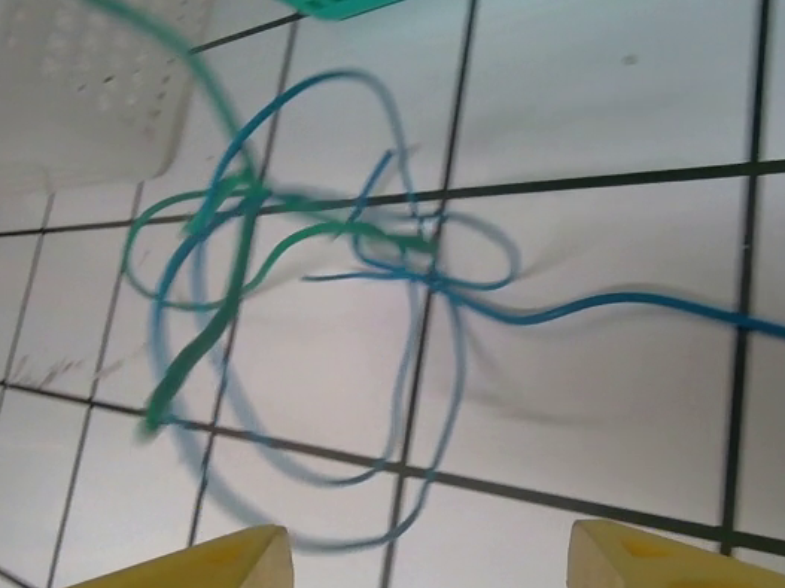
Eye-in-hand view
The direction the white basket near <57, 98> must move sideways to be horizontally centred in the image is right.
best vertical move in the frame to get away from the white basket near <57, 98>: down
